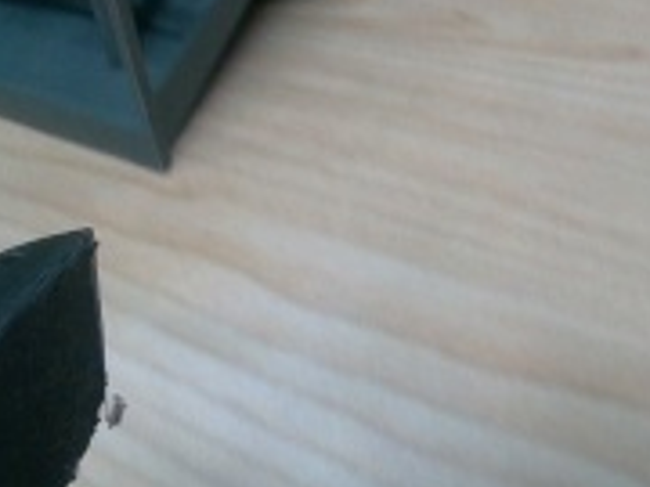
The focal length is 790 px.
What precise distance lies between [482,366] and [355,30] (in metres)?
0.120

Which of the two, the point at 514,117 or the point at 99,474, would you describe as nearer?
the point at 99,474

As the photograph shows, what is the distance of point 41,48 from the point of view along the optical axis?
212mm

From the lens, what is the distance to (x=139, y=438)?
0.151 meters

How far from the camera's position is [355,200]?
0.187 m

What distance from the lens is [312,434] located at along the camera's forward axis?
14.9 centimetres

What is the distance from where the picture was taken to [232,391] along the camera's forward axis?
6.16 inches

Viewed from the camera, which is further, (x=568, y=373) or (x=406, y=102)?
(x=406, y=102)

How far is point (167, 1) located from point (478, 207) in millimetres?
96

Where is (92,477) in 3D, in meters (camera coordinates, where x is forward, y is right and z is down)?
(0.147, -0.043, 0.044)

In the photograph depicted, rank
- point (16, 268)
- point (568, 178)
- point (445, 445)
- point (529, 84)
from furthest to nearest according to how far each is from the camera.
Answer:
1. point (529, 84)
2. point (568, 178)
3. point (445, 445)
4. point (16, 268)

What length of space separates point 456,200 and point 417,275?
0.024 meters

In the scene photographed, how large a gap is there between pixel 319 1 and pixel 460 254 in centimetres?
11.1

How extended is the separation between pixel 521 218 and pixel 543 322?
0.029 m

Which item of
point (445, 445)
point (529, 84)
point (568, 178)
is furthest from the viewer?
point (529, 84)

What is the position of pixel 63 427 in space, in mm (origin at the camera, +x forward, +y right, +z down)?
(82, -27, 19)

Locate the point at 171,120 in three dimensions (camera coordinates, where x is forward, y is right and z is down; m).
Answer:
(0.199, -0.039, -0.031)

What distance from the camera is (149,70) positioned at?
0.642 ft

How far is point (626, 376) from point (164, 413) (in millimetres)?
90

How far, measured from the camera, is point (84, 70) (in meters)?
0.205

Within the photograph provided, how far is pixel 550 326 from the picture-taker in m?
0.159

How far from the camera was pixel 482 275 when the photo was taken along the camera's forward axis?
16.9 centimetres
